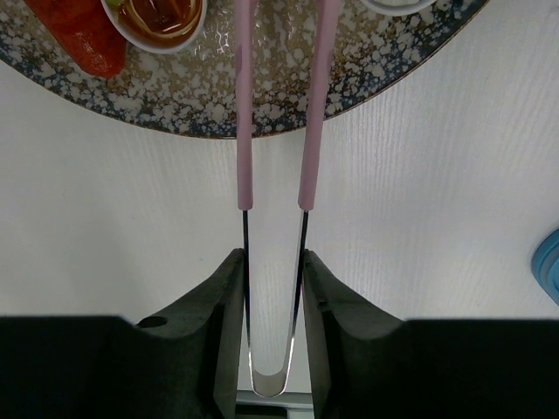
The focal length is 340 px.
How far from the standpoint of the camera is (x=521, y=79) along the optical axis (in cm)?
16.5

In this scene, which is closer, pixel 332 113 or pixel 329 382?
pixel 329 382

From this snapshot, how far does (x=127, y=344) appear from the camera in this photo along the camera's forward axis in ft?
0.124

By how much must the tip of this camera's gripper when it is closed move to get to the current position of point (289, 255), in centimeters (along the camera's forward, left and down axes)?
(9.7, -0.8, 1.2)

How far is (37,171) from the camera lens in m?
0.218

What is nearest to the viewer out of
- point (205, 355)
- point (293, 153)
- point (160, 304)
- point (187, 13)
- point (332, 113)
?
point (205, 355)

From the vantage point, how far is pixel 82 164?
21.3cm

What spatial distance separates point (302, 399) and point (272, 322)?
134 millimetres

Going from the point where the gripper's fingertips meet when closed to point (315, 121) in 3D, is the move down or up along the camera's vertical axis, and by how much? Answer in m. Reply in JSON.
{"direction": "up", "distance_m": 0.056}

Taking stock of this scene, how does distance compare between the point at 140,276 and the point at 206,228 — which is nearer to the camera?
the point at 206,228

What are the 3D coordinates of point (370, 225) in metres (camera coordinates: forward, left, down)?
(0.225, -0.059, 0.009)

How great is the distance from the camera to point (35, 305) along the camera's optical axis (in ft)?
1.004

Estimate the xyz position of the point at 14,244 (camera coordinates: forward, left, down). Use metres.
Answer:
(0.260, 0.206, 0.025)

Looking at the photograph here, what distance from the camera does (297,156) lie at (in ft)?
0.652

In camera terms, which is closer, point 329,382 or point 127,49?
point 329,382

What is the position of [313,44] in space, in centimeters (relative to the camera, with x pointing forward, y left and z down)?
(15.5, -1.5, -7.7)

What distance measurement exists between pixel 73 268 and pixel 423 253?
26.9cm

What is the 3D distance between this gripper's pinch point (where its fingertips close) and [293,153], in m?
0.073

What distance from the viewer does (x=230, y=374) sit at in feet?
0.300

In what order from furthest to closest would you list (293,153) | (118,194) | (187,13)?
(118,194) > (293,153) > (187,13)

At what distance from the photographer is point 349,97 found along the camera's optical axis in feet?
0.519

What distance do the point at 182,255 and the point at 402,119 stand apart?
6.94 inches

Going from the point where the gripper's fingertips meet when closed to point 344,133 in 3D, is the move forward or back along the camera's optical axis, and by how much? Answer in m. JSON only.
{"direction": "forward", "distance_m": 0.039}

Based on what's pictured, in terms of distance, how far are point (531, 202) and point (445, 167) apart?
62 millimetres

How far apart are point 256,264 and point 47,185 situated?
0.151 metres

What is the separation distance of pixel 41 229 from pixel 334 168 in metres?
0.216

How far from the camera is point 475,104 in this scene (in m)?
0.174
